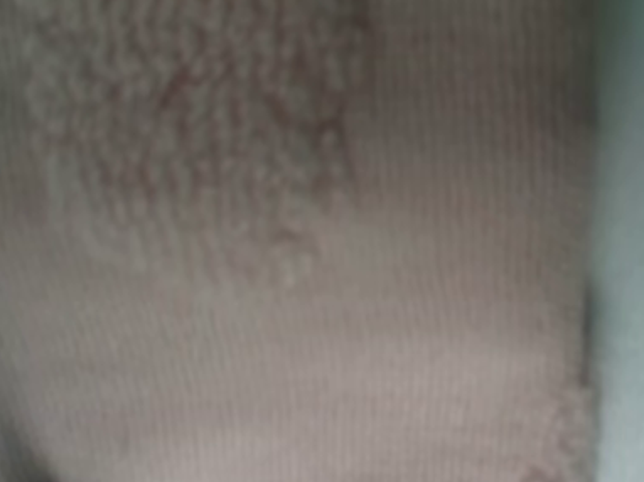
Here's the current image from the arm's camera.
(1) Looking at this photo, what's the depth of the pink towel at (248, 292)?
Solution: Roughly 0.100 m from the viewpoint.
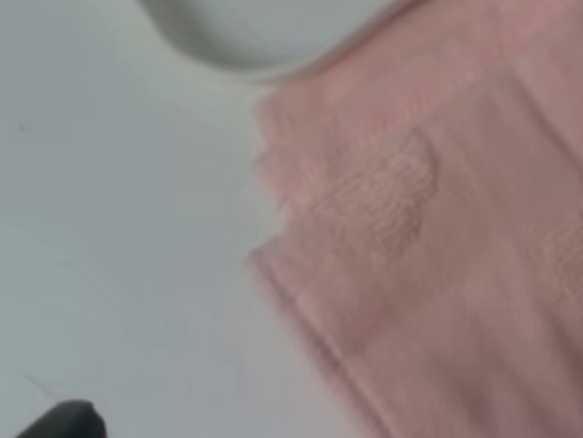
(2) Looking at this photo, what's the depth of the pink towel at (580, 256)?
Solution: Roughly 0.220 m from the viewpoint.
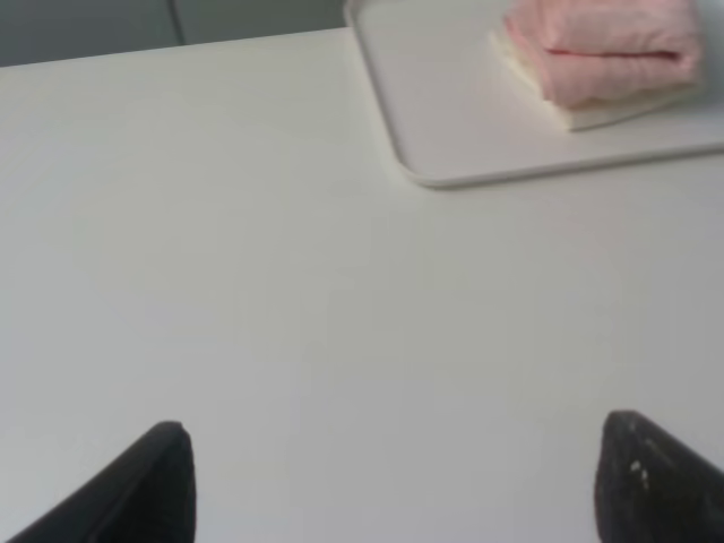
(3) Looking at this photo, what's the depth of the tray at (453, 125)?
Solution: Roughly 0.587 m from the viewpoint.
